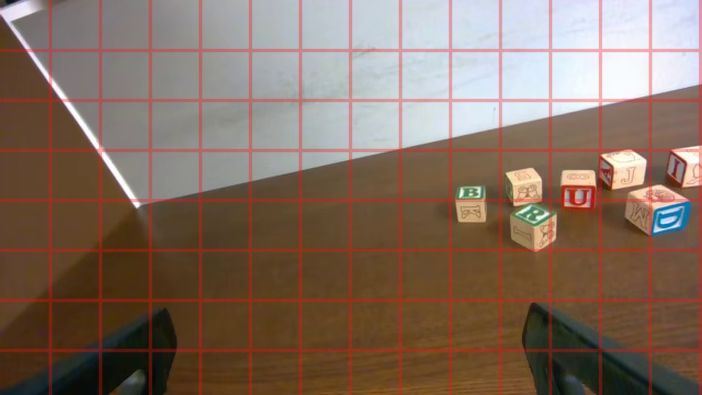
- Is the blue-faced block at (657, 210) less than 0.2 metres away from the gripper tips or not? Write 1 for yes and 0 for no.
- 0
